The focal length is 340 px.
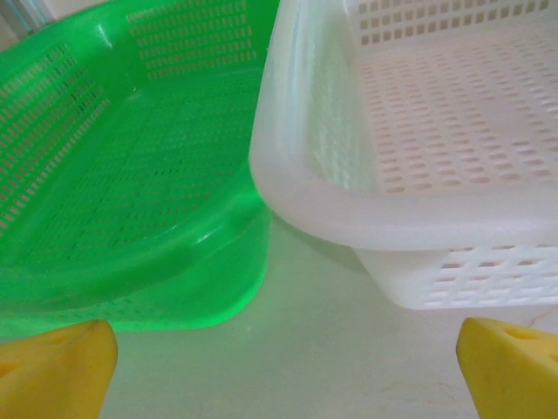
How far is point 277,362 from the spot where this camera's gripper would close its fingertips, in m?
0.073

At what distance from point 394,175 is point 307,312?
104mm

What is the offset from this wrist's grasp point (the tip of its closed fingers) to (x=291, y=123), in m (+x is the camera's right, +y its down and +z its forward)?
(0.002, -0.061, 0.012)

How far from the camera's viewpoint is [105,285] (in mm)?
89

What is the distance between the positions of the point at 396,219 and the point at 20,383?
0.078 metres

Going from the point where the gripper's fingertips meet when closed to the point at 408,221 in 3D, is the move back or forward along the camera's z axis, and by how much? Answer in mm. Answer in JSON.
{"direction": "back", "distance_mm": 26}

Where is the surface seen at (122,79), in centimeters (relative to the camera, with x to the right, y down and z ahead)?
(-18.1, -14.9, 39.3)

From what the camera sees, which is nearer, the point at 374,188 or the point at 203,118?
the point at 374,188

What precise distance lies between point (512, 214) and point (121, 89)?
425 mm

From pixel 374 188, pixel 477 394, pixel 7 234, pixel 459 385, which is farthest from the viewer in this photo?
pixel 7 234

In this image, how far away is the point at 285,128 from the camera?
0.331 ft

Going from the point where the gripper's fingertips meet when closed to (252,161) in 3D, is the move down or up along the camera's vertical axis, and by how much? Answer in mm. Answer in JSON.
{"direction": "up", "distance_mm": 47}

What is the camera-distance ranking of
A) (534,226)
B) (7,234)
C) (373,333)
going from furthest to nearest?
1. (7,234)
2. (373,333)
3. (534,226)

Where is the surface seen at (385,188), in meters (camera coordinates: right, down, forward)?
(0.065, -0.012, 0.208)

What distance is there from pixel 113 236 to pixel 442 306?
20.9 centimetres

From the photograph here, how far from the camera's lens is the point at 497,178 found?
7.70 inches

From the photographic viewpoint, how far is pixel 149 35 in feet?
1.243

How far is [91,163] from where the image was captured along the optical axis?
31.6 centimetres

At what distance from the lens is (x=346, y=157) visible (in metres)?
0.192

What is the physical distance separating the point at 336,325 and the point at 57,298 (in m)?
0.117

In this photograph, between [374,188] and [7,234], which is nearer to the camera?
[374,188]

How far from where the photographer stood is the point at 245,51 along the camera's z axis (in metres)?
0.378

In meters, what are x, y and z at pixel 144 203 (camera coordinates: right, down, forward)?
(-0.102, -0.004, 0.258)

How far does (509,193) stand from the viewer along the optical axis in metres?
0.067

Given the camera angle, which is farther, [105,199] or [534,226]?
[105,199]

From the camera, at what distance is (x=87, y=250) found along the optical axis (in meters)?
0.234

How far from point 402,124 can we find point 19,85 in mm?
315
